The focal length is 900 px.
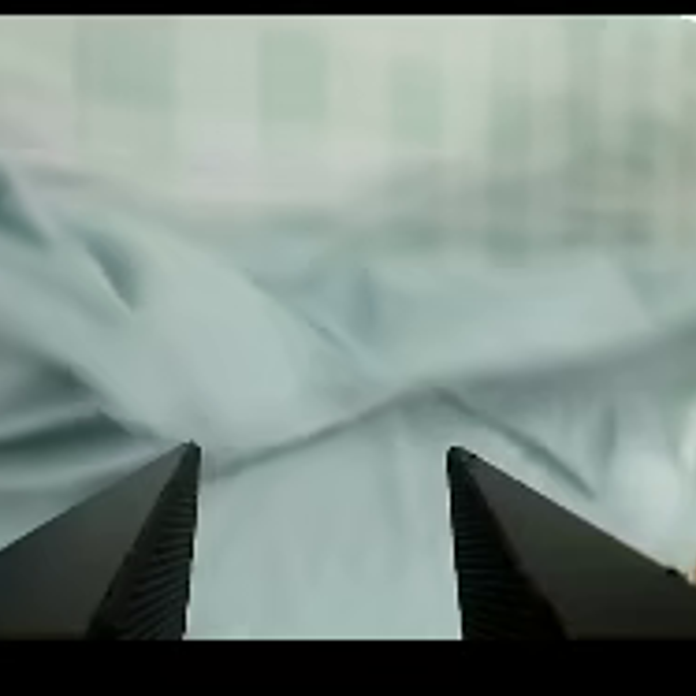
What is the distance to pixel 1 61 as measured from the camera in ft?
0.932

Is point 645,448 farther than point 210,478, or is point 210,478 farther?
point 645,448

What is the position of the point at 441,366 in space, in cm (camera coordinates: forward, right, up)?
(45.1, 4.7, -0.9)

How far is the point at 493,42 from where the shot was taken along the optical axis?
480 millimetres

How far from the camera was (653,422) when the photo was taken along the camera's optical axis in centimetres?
63.6

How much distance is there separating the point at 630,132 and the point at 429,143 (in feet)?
0.719

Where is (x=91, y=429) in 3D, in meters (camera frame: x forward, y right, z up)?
(0.309, -0.089, -0.028)

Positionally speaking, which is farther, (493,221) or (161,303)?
(493,221)

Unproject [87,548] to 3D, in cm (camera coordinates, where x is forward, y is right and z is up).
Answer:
(8.6, -2.5, -1.9)

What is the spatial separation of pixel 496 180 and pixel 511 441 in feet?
0.475

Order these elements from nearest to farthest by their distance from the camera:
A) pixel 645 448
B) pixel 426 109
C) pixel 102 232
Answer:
pixel 102 232 → pixel 426 109 → pixel 645 448

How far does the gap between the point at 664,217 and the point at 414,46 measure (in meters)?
0.286

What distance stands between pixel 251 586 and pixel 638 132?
415 mm

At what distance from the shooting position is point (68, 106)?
0.301 metres

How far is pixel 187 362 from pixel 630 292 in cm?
36.7

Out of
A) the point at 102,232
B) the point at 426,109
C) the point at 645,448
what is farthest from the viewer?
the point at 645,448

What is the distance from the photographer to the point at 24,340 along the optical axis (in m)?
0.289

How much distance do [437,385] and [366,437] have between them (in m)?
0.058

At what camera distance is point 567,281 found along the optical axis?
540 millimetres

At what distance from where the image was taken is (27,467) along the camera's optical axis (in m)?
0.291

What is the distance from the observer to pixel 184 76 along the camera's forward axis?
33.5 centimetres

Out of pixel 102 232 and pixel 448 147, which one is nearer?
pixel 102 232

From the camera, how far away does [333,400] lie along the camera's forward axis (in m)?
0.395
